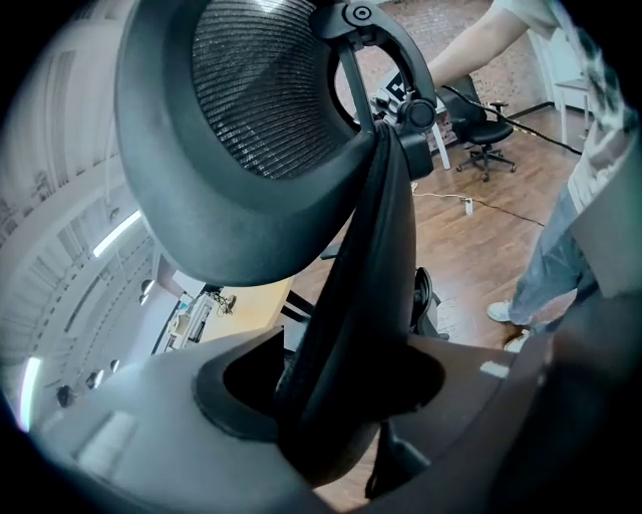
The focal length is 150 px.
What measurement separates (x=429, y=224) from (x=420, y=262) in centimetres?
42.6

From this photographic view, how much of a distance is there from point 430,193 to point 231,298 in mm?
2131

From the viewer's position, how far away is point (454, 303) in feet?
2.487

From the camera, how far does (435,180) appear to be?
1.470 meters

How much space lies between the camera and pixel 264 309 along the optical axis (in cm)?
60.0

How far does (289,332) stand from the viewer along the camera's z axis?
1434 mm

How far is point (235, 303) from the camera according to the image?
0.847m

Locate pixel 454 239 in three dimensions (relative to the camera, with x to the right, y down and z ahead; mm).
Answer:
(1065, -119, 978)

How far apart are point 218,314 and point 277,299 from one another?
701 millimetres

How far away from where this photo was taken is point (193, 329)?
1.509 meters

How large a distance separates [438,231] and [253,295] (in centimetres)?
149.3

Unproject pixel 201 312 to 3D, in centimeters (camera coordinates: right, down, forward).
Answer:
(-167.6, 81.3, 169.8)

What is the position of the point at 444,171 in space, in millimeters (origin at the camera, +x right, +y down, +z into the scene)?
(1545, -1046, 1445)

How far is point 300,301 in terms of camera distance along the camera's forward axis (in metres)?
1.060

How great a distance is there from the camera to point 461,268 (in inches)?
32.87

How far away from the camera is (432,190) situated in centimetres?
141.5
